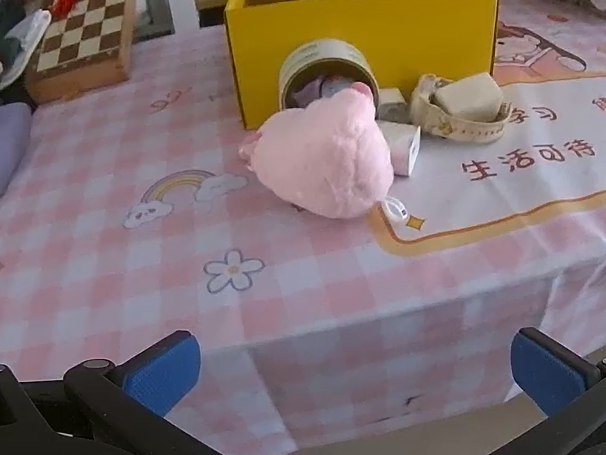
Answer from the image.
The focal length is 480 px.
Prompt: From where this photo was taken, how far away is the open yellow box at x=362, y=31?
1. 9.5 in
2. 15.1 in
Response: 2. 15.1 in

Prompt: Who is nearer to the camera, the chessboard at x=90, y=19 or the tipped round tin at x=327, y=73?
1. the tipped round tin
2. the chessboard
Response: 1. the tipped round tin

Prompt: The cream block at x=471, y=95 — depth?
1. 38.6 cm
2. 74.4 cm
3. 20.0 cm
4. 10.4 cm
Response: 1. 38.6 cm

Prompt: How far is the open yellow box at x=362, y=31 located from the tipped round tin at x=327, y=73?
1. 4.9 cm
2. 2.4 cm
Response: 1. 4.9 cm

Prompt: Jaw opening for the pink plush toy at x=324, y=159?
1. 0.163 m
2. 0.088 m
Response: 2. 0.088 m

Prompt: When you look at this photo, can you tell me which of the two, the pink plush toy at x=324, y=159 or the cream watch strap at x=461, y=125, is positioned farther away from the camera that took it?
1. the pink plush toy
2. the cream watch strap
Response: 2. the cream watch strap

